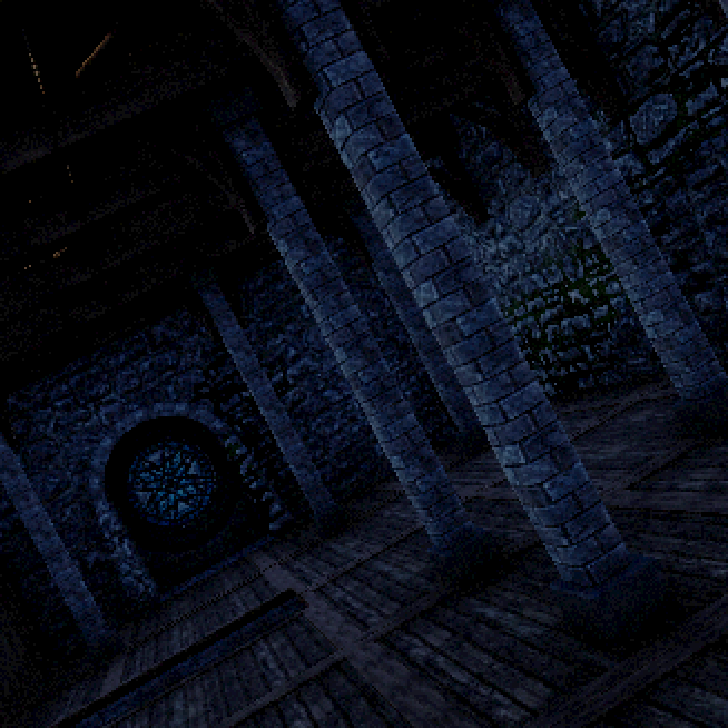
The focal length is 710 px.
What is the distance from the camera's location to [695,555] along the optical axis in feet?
18.2

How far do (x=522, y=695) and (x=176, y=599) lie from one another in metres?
10.9

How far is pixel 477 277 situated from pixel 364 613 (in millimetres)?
4401

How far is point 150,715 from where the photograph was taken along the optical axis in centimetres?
767

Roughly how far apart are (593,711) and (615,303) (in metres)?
9.73

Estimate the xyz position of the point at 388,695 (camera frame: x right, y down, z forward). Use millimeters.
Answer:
(180, 2596, 5401)

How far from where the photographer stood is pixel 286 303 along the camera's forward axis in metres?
16.3

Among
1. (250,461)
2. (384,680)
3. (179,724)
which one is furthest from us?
(250,461)

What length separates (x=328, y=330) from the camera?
23.7 feet

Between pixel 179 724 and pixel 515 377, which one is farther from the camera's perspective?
pixel 179 724

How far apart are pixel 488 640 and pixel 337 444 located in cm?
1055

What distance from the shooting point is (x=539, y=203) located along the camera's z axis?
44.1 ft

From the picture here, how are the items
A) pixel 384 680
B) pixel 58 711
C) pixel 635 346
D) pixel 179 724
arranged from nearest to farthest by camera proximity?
pixel 384 680 → pixel 179 724 → pixel 58 711 → pixel 635 346

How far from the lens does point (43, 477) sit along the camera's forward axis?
14.2 metres

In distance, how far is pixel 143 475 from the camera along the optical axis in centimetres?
1587

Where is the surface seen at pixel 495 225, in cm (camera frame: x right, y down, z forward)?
(249, -266, 1493)

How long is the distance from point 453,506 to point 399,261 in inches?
122

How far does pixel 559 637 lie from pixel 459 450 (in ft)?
31.6

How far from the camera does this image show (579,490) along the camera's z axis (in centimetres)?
487

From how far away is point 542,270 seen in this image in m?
14.3

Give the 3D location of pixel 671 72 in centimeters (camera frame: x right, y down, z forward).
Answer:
(380, -363, 1005)

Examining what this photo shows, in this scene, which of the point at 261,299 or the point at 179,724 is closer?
the point at 179,724

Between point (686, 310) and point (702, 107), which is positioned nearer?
point (686, 310)
